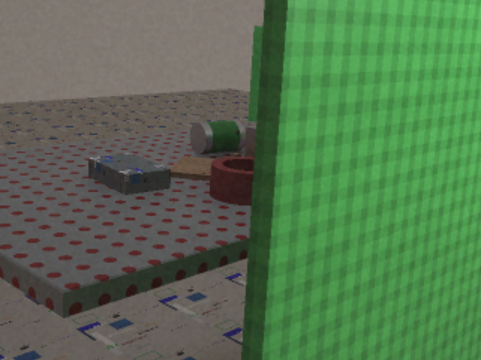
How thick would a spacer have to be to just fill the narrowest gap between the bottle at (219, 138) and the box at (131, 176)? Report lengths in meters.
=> 0.178
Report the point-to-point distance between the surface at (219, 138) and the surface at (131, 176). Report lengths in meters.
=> 0.310
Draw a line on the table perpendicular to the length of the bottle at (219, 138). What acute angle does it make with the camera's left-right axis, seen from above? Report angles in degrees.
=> 55
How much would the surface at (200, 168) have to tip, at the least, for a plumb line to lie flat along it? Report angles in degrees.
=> 88
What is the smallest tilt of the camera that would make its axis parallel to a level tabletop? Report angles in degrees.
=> 15
